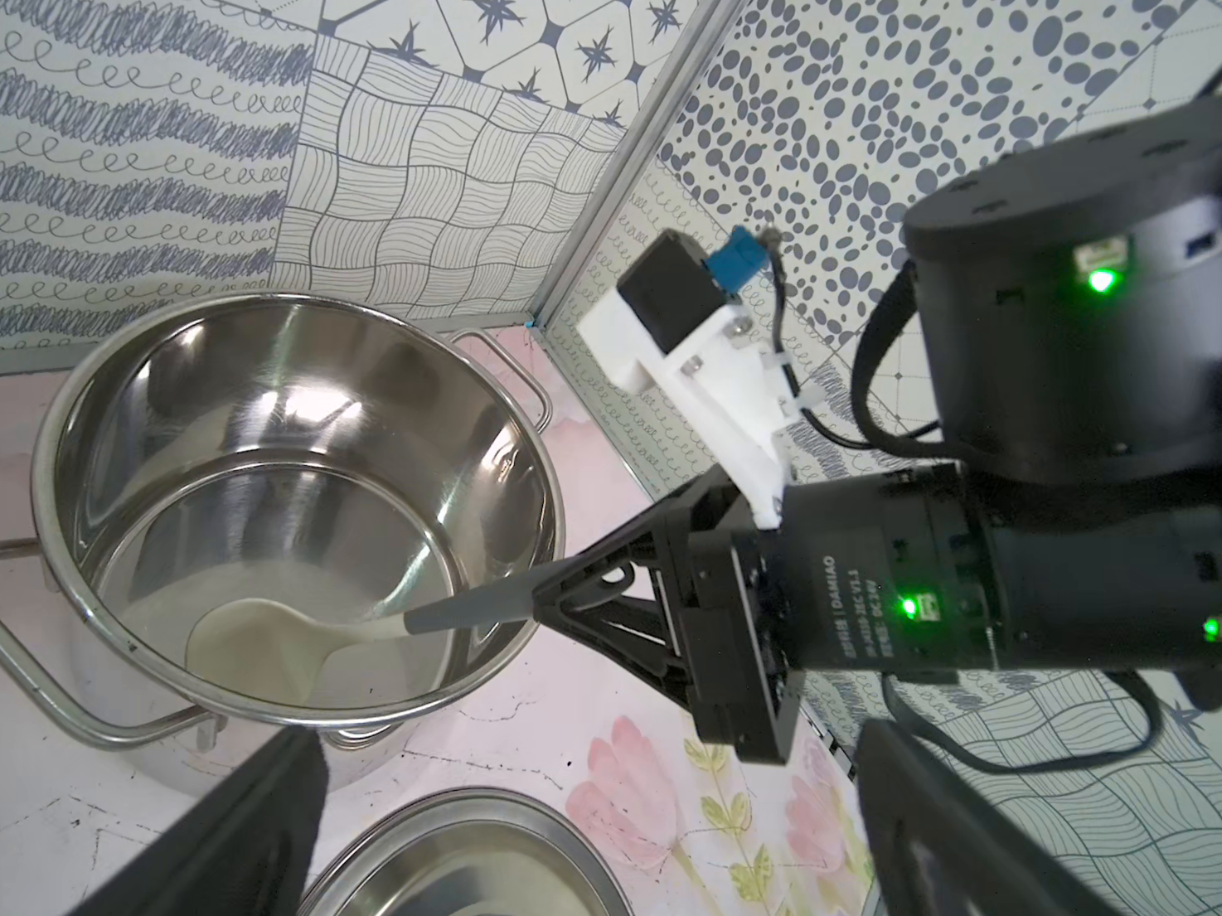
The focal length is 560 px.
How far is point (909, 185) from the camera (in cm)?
53.2
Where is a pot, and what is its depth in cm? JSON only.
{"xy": [281, 448], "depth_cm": 45.7}
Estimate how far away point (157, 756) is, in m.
0.320
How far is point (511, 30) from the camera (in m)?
0.494
